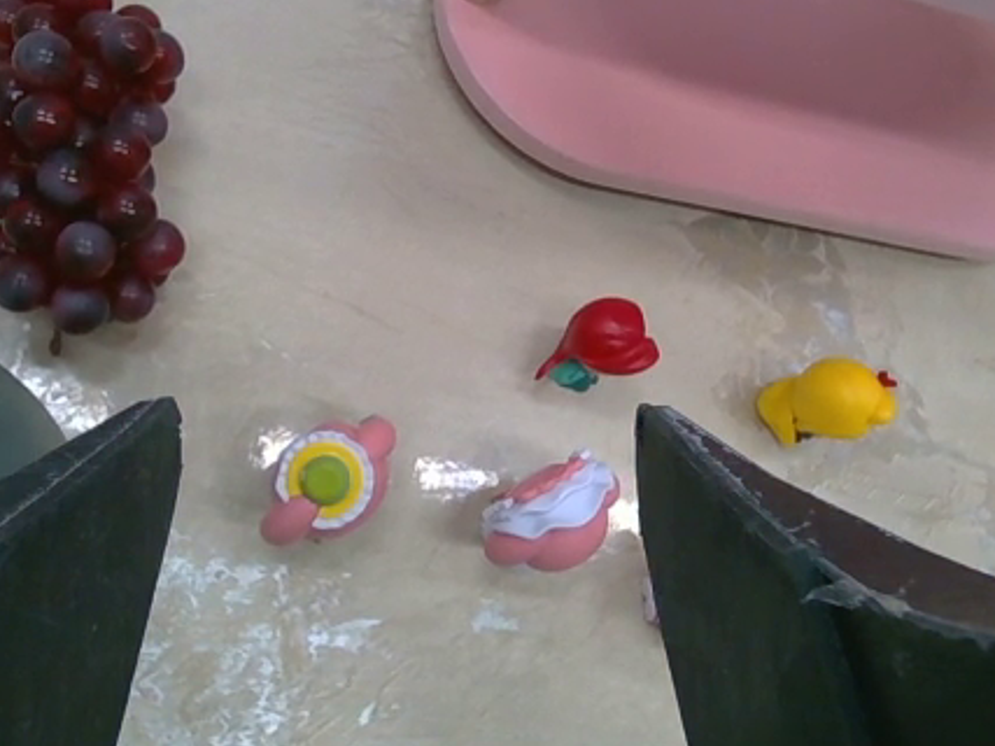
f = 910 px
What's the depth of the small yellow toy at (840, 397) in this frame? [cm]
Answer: 39 centimeters.
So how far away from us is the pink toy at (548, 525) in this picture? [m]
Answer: 0.33 meters.
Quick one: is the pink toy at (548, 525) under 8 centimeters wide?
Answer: Yep.
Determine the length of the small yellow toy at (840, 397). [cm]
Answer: 6 centimeters.
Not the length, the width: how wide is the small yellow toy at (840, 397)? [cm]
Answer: 3 centimeters.
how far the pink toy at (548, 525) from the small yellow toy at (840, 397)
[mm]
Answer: 155 millimeters.
